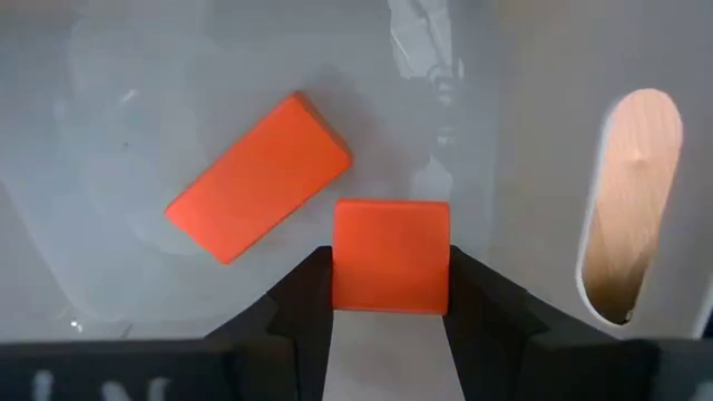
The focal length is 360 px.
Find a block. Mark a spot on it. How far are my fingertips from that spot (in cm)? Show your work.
Where the fingertips would meet: at (390, 259), depth ≈ 10.9 cm
Block: at (392, 233), depth ≈ 9.2 cm
Ahead = object depth − fingertip depth = 9.2 − 10.9 = -1.7 cm
Right of the fingertips ≈ -0.1 cm
Down from the fingertips ≈ -1.0 cm
Distance = √(ahead² + right² + down²) = √((-1.7)² + (-0.1)² + (-1.0)²) = 2.0 cm
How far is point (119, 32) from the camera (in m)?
0.115
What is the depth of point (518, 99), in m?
0.128
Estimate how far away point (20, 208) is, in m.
0.136
